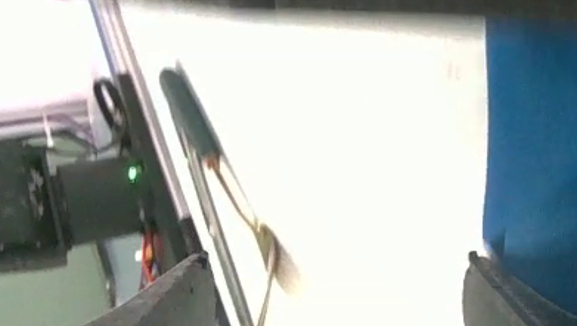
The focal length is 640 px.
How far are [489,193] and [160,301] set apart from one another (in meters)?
0.073

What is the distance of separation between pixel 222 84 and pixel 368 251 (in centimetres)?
14.2

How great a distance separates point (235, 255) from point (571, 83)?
0.251 metres

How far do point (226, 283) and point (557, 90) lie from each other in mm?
280

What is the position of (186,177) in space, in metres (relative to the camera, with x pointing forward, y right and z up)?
(0.410, -0.063, -0.010)

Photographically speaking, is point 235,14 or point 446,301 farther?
point 446,301

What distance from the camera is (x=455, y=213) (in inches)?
5.98

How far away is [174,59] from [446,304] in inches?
10.42

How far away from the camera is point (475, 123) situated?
0.139m

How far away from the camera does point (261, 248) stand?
0.287 metres

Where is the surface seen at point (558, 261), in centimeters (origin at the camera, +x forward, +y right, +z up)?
(12.0, 5.3, -1.9)

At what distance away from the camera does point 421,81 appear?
156 mm

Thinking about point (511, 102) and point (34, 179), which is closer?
point (511, 102)

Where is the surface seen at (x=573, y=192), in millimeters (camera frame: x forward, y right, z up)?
(114, 53, -5)

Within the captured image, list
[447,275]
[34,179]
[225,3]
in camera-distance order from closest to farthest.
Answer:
[225,3], [447,275], [34,179]

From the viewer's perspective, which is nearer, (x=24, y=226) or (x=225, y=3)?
(x=225, y=3)

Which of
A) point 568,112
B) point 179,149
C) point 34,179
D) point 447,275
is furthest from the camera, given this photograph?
point 34,179

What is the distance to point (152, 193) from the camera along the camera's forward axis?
471mm

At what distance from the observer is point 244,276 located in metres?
0.332

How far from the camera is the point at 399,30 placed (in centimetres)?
16.3

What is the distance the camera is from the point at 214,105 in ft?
1.072

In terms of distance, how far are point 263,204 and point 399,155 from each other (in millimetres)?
120

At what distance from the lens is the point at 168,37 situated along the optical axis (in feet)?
1.280
